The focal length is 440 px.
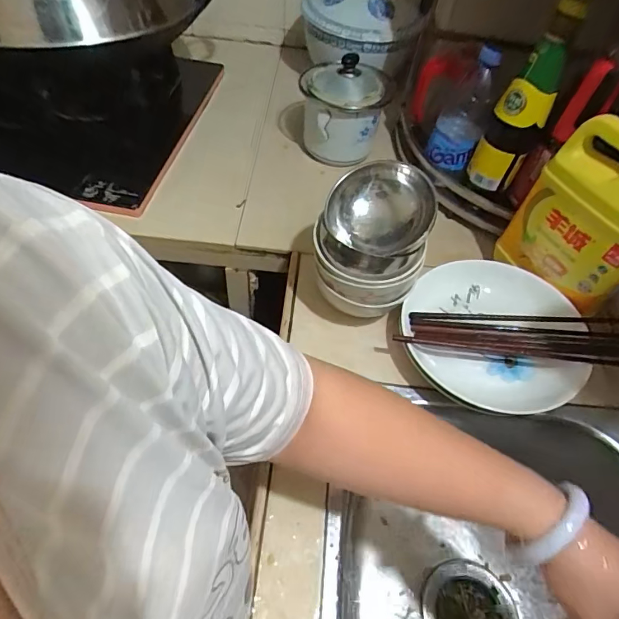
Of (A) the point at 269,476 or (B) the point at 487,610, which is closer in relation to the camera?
(A) the point at 269,476

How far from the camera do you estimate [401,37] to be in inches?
29.91

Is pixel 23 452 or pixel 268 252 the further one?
pixel 268 252

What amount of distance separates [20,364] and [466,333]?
0.46 metres

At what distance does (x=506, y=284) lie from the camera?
0.55 meters

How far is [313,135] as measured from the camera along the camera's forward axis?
2.289ft

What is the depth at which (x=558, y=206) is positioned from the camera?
49.2 cm

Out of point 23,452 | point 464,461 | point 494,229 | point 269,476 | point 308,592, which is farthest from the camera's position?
point 494,229

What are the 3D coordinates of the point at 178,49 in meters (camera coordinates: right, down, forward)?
(-0.273, -0.544, 0.920)

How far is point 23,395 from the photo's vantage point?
144 mm

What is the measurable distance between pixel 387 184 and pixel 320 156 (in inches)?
11.37

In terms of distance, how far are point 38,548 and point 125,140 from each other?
745 mm

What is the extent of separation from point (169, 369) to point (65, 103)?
27.75 inches

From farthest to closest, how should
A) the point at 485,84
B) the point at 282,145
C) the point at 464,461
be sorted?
the point at 282,145 > the point at 485,84 > the point at 464,461

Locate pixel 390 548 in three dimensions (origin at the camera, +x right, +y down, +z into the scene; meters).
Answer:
(0.100, 0.296, 0.545)

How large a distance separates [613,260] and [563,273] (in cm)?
6.2

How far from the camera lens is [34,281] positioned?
14.9cm

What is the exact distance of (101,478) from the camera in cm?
16.9

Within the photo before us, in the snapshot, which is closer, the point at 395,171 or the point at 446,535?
the point at 395,171

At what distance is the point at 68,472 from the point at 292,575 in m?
0.30

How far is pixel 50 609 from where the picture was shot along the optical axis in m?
0.14

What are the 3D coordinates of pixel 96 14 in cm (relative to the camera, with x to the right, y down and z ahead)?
(-27.1, -37.5, 55.9)

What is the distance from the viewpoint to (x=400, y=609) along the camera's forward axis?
0.51m
